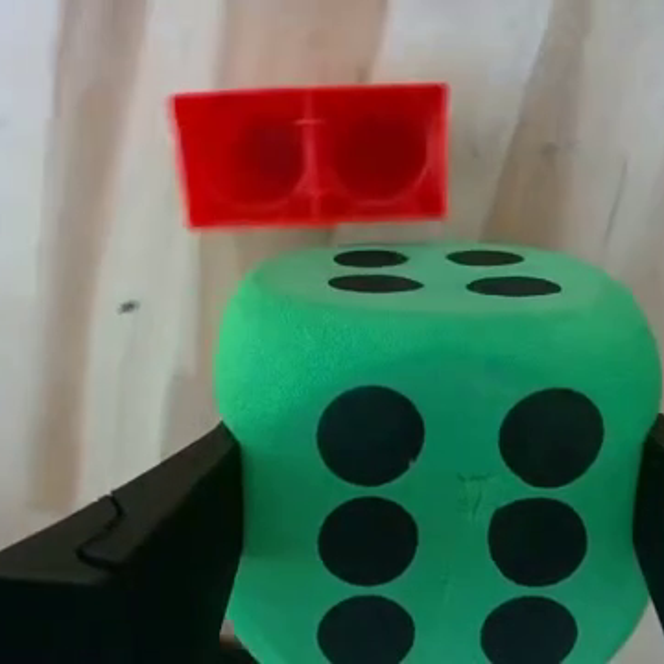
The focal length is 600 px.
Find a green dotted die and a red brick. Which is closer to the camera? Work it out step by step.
Green dotted die: at (436, 460), depth ≈ 8.8 cm
Red brick: at (312, 152), depth ≈ 13.9 cm
Comparison: 8.8 < 13.9
Answer: green dotted die
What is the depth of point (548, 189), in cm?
18.0
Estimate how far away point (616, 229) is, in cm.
18.5
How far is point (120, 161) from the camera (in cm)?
17.4
